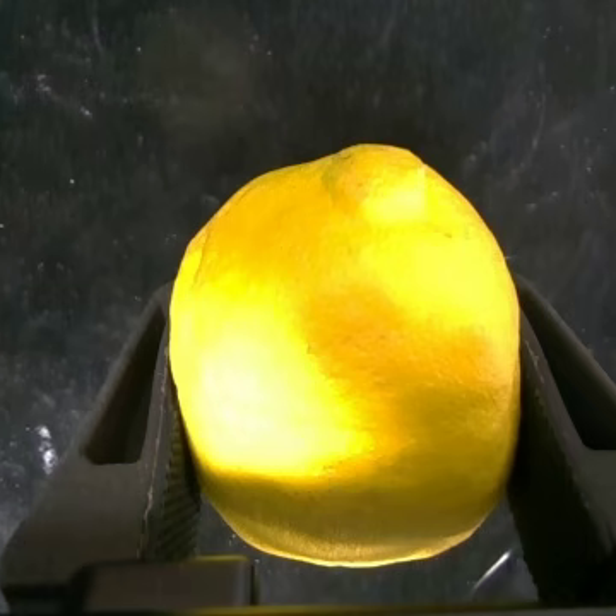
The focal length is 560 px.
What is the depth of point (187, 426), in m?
0.088
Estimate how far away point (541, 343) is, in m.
0.096
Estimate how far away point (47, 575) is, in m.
0.065
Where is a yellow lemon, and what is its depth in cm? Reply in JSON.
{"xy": [344, 308], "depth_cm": 7.4}
